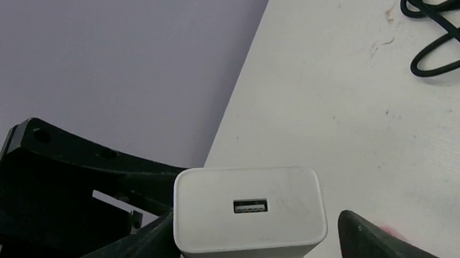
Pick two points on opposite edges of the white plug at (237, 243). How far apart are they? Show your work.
Real span ≈ 4.7 cm
Edges: (177, 245), (318, 242)
Apparent span = √((318 − 177)² + (245 − 242)²) = 141 px
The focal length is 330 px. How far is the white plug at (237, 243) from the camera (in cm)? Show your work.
Distance from the camera = focal length × real span ÷ apparent span = 330 × 4.7 ÷ 141 = 11.0 cm
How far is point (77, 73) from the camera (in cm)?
54.3
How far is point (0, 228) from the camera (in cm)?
15.0
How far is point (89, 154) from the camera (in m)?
0.179
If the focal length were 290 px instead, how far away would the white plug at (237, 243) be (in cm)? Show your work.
Distance from the camera = focal length × real span ÷ apparent span = 290 × 4.7 ÷ 141 = 9.7 cm
